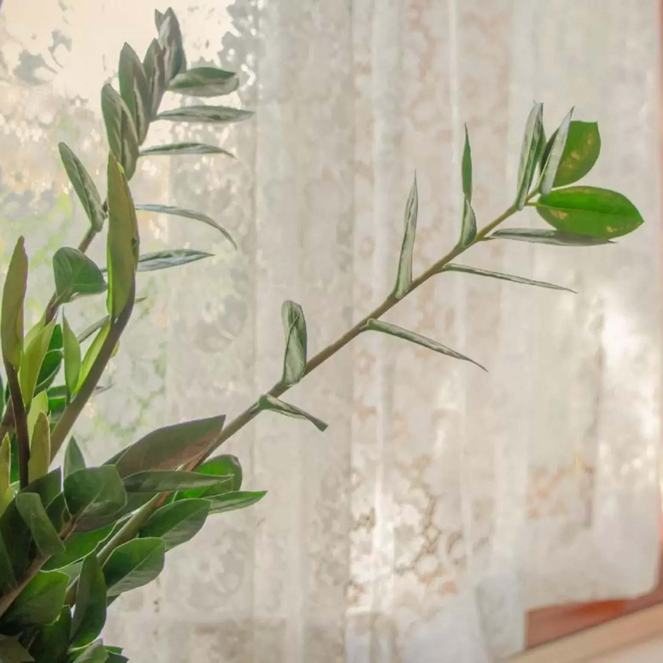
Prompt: How far does the camera sit from the plant stem at (311, 365)?
Response: Roughly 0.874 m

Prompt: Q: distance between the plant stem at (311, 365) and the green leaf at (120, 240)?
Response: Roughly 0.146 m

Prompt: What's the distance to the green leaf at (120, 240) from the camera position?
Response: Roughly 0.799 m

Prompt: depth from camera for point (326, 522)
Response: Roughly 1.307 m

Prompt: Which of the two, point (183, 394) or point (37, 449), is further from the camera?
Response: Point (183, 394)

Prompt: I'd like the distance from the camera to point (270, 131).
Response: Roughly 1.273 m

